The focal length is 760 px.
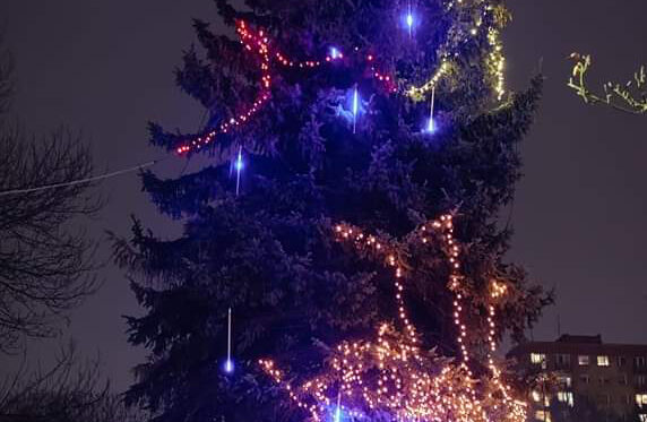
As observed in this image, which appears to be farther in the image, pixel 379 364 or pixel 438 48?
pixel 438 48

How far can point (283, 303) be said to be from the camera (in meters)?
9.72

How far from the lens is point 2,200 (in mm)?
8901

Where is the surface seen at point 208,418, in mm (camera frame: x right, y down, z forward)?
(-1509, 2725, 10033)

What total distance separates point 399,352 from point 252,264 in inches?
81.5

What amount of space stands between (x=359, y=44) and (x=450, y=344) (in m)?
4.34

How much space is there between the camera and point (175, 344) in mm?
10484

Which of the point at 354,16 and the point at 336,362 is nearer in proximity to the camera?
the point at 336,362

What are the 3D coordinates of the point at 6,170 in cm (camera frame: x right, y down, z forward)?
(-372, -48, 904)

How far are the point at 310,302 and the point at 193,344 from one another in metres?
1.97

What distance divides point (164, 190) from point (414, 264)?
145 inches

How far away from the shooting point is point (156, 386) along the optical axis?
407 inches

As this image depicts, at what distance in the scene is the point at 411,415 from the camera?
887 cm

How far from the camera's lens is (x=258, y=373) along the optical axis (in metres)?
9.55

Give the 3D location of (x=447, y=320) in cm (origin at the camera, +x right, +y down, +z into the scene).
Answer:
(168, 149, 1023)

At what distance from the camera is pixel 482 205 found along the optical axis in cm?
1013

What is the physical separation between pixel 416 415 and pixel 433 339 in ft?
5.50

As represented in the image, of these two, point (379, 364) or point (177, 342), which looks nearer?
point (379, 364)

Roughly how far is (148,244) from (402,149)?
367 centimetres

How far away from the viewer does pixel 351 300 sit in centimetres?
916

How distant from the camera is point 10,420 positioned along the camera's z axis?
8633mm
